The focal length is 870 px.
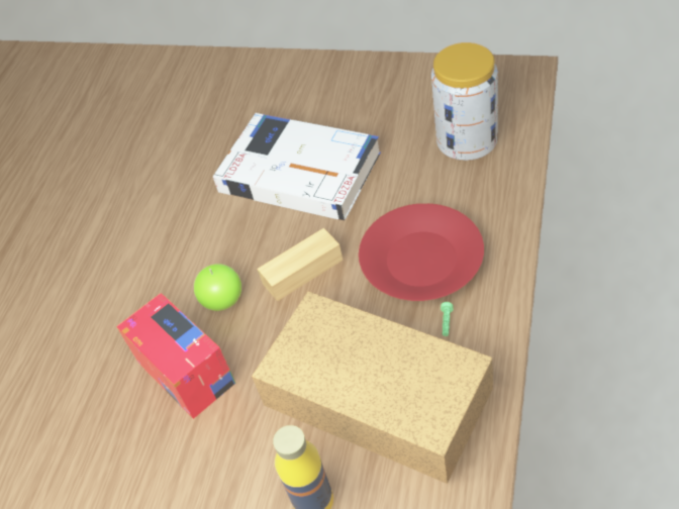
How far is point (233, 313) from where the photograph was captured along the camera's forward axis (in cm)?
111.8

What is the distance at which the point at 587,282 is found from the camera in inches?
77.83

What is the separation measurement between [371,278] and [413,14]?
1789mm

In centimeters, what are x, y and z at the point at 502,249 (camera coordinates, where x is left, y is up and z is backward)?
(-21.0, 0.6, -112.0)

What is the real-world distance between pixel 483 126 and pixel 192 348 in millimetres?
495

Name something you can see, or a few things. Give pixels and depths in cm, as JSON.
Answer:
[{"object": "block", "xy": [300, 264], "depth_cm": 111.2}, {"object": "bottle", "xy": [301, 470], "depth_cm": 84.7}, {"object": "box", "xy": [177, 354], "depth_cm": 99.0}, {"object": "plate", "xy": [420, 251], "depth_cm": 113.3}]

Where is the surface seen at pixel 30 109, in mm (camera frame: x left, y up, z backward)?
(506, 238, -1444)

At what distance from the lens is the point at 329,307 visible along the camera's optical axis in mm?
1018

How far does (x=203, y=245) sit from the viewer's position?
119.9 centimetres

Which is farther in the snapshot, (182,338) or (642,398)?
(642,398)

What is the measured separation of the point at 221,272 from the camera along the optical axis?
1094 mm

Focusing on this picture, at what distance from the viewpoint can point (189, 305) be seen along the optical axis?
3.731ft

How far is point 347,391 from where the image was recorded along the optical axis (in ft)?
3.10

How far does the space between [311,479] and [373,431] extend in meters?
0.09

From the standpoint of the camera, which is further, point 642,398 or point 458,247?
point 642,398

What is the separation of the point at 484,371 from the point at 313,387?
186 millimetres

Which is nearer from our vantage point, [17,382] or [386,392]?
[386,392]

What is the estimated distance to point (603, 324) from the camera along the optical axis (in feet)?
6.24
